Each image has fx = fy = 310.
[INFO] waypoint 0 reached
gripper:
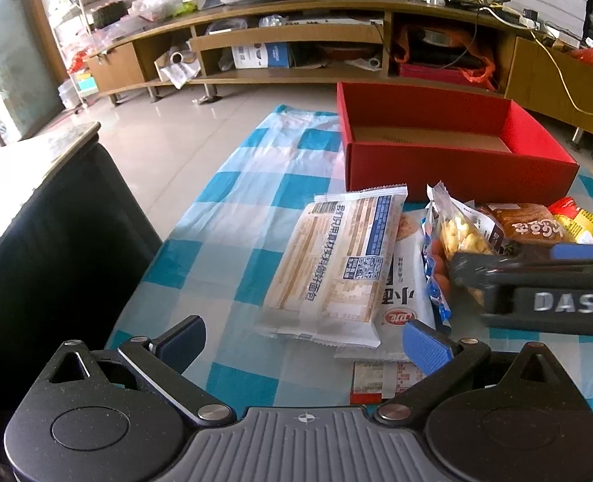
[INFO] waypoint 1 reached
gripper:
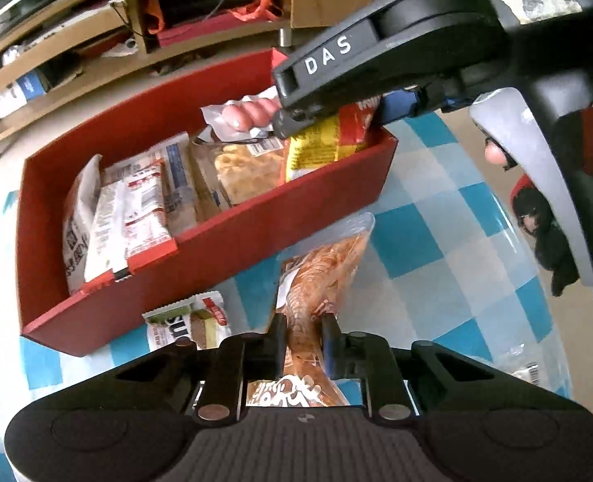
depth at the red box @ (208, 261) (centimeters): 19
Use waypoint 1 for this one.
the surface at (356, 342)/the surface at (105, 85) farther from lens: surface at (105, 85)
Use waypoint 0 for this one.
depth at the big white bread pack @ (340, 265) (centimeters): 23
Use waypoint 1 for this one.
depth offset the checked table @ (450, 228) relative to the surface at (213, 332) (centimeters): 6
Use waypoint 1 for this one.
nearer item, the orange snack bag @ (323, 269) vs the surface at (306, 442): surface at (306, 442)
